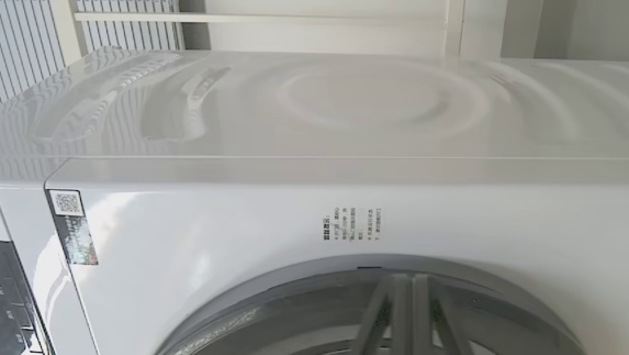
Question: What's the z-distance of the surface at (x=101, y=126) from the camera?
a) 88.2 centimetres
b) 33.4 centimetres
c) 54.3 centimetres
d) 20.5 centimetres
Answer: c)

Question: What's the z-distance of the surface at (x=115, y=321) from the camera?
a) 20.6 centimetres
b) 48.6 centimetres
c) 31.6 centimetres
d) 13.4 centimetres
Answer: b)

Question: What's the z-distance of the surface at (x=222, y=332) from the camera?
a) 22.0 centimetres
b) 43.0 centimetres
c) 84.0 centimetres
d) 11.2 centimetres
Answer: b)

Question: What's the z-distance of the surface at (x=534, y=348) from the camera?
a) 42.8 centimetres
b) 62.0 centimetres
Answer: a)

